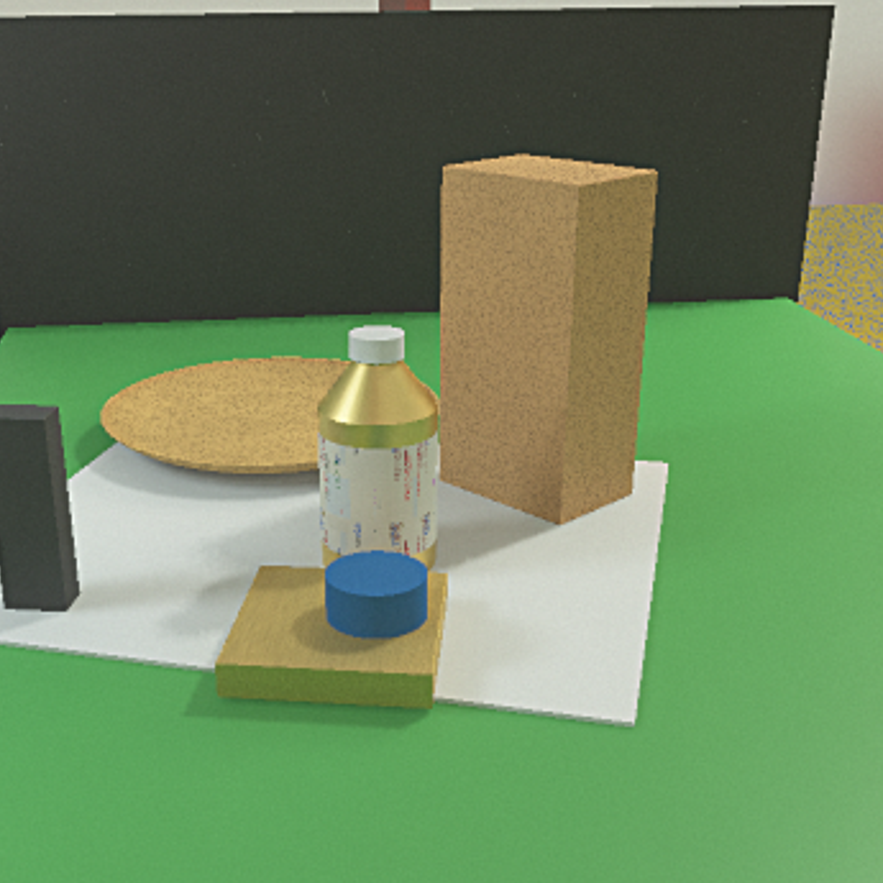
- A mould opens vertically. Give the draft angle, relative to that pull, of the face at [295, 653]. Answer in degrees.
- 89°.
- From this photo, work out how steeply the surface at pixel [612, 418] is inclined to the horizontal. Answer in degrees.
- 90°.
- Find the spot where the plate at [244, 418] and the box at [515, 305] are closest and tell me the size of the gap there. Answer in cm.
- 3.2 cm.
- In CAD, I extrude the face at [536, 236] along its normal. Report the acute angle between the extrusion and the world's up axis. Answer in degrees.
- 90°.
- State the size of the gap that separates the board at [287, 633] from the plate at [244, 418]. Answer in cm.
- 14.5 cm.
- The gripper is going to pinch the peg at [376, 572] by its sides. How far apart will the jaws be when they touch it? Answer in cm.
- 5.1 cm.
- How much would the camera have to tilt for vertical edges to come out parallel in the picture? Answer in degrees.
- 20°.
